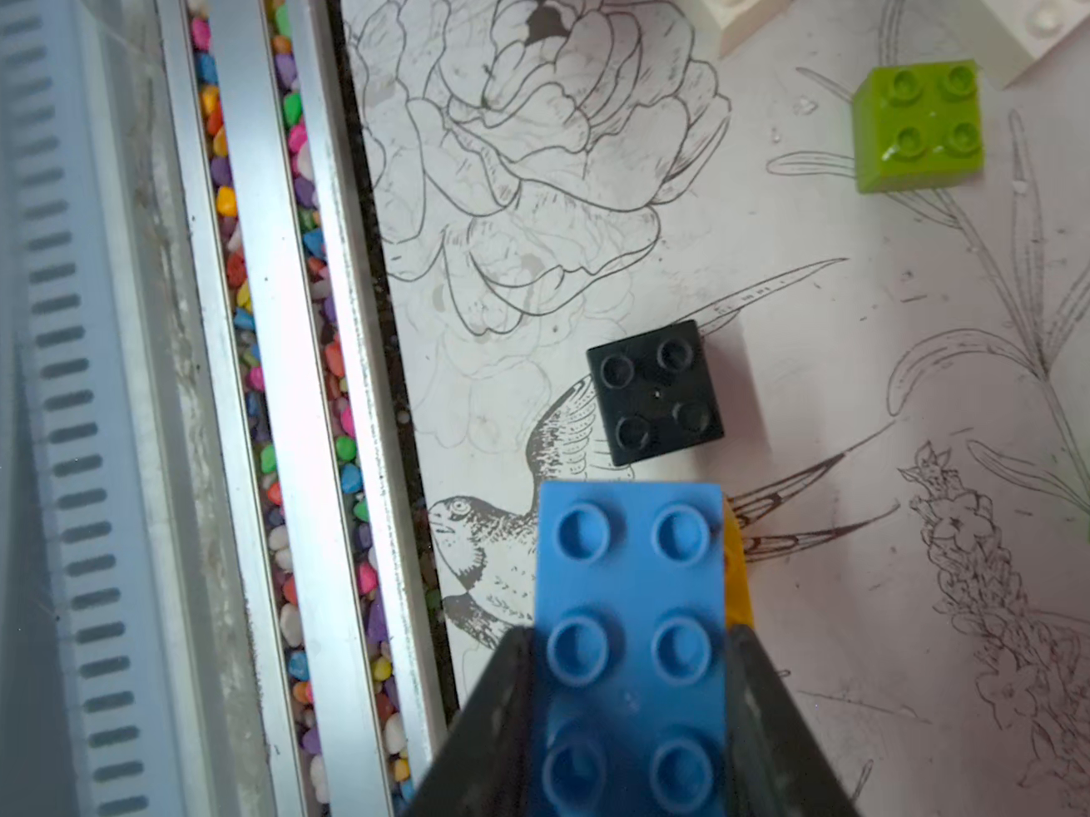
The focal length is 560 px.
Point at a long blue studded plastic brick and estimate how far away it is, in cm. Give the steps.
Location: (626, 744)
Edge pixels: (537, 665), (722, 665)
Size in pixels = 722 - 537 = 185 px
Real size: about 2.9 cm
Distance from the camera = focal length * real size / size in pixels = 560 * 2.9 / 185 = 8.8 cm
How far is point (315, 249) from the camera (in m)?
0.203
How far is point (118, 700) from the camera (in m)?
0.194
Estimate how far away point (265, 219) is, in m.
0.202
